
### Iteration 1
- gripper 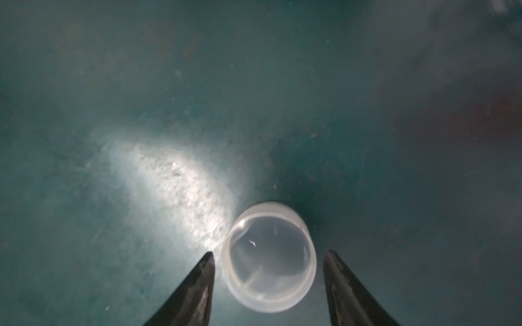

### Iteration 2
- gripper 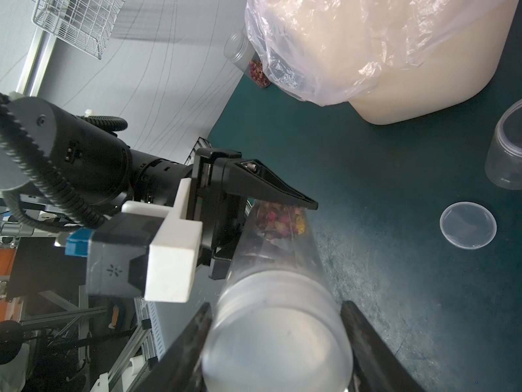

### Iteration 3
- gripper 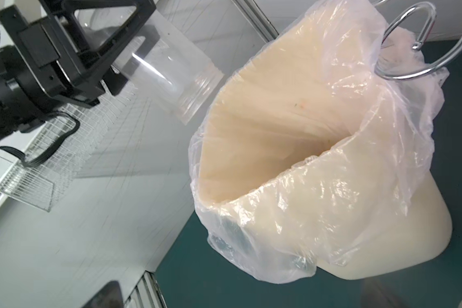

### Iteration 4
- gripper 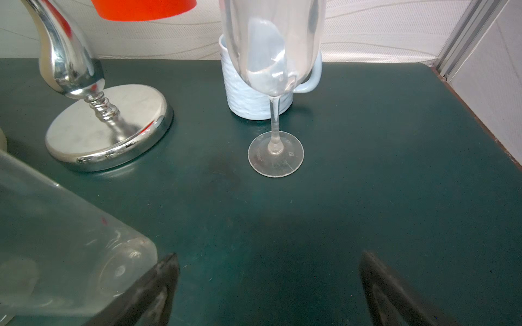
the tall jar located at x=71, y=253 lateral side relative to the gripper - left
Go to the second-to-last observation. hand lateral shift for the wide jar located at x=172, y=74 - 6.4 cm left
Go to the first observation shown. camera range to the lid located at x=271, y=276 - 11.5 cm
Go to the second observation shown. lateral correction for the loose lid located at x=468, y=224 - 24.7 cm right
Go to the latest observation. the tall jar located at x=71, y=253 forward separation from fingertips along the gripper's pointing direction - 5.1 cm
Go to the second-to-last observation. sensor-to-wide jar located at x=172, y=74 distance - 25.6 cm
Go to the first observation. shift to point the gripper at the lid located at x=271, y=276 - 0.2 cm right, 2.5 cm down
